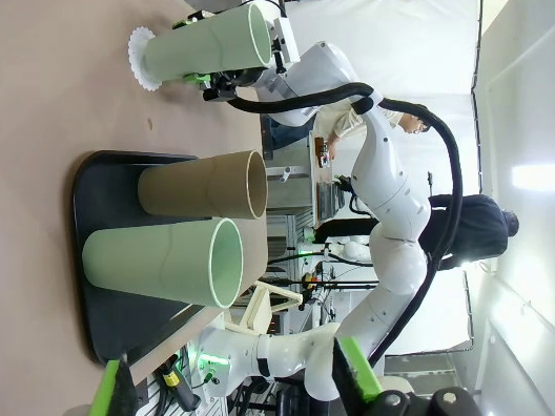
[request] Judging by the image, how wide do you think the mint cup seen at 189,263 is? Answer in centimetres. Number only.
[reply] 6.7
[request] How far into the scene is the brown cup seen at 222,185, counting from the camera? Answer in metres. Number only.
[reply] 0.424
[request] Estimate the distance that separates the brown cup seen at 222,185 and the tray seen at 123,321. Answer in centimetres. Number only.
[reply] 21.5
